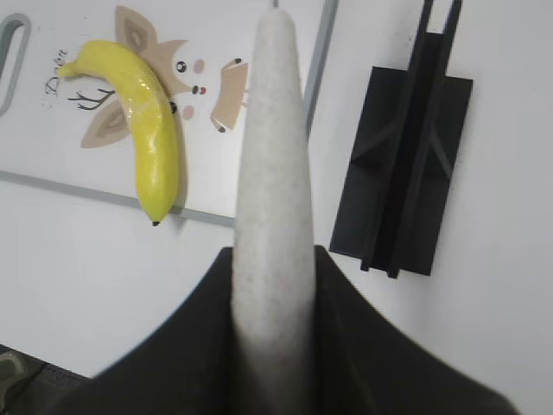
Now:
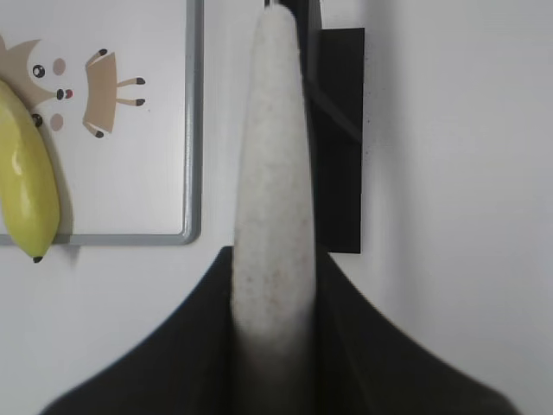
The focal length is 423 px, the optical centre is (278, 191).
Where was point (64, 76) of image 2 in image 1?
[202, 75]
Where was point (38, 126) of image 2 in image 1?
[173, 113]
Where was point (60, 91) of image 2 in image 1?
[195, 87]
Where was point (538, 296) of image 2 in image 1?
out of view
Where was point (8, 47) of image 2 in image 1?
[159, 42]
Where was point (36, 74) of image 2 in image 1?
[179, 69]
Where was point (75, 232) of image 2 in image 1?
[187, 207]
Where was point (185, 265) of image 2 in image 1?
hidden
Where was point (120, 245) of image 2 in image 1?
[220, 226]
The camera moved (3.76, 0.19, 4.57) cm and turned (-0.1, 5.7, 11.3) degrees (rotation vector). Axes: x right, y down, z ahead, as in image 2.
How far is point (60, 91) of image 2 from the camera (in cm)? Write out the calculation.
Same point in image 1: (195, 87)
Lens distortion: small
Without the rotation = (195, 87) rotated by (0.1, -5.7, -11.3) degrees = (131, 106)
Shift in x = 131 - 60 = 71 px
Pixels from centre = 131 - 278 = -147 px
Depth = (focal length * move right - pixels from centre * move ahead) / shift = (423 * 3.76 - (-147) * 4.57) / 71 = (1590.48 - (-671.79)) / 71 = 2262.27 / 71 = 31.9 cm
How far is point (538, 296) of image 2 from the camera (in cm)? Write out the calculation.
Same point in image 1: out of view, so can't triangulate
Depth by eye ~ 27.3 cm
